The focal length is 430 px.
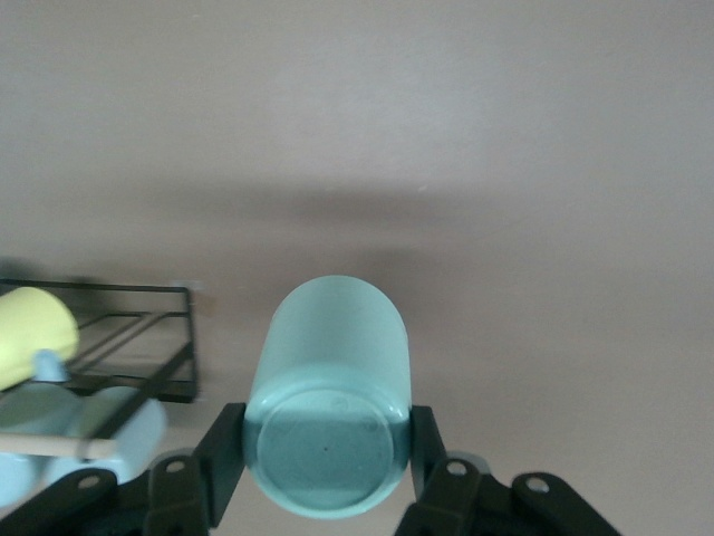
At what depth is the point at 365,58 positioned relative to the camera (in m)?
0.383

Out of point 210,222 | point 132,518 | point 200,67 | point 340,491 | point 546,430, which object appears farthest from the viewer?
point 546,430

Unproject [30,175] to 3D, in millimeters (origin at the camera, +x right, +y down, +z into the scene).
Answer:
(-326, -93, 424)

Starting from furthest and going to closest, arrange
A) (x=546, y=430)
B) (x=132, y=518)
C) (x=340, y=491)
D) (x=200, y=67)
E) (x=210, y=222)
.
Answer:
(x=546, y=430) → (x=210, y=222) → (x=200, y=67) → (x=340, y=491) → (x=132, y=518)

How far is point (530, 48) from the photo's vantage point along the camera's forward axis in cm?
37.6

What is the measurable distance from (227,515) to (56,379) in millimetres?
285

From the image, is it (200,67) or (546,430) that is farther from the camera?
(546,430)

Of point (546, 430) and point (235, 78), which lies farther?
point (546, 430)

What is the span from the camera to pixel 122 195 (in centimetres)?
42.5

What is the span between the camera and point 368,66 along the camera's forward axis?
0.385 m

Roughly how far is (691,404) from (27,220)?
28.53 inches

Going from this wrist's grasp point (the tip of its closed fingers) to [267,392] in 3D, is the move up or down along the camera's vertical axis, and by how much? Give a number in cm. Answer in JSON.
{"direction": "up", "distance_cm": 2.0}

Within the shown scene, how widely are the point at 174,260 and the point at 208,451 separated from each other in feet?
1.167

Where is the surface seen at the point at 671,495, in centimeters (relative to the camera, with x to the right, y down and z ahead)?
(35.9, 26.0, 49.3)

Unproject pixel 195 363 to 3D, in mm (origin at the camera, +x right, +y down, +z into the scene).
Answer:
(-178, 102, 468)

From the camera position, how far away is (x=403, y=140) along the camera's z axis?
1.314 ft

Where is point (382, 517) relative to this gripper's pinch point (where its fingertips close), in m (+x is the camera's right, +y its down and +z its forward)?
(0.038, 0.240, 0.355)

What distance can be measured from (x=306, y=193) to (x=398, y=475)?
12.40 inches

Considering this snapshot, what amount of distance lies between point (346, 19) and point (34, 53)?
28.9 centimetres

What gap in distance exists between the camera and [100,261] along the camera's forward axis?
17.50 inches

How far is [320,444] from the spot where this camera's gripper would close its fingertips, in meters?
0.024

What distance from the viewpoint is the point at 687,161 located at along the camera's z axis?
39.5 centimetres

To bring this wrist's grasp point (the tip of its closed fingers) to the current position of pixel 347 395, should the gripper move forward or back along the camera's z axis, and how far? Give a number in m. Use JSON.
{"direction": "back", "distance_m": 0.027}

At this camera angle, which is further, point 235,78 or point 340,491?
point 235,78

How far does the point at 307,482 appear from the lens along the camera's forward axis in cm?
14.2

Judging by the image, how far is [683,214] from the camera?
1.340ft

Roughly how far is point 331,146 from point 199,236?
0.161m
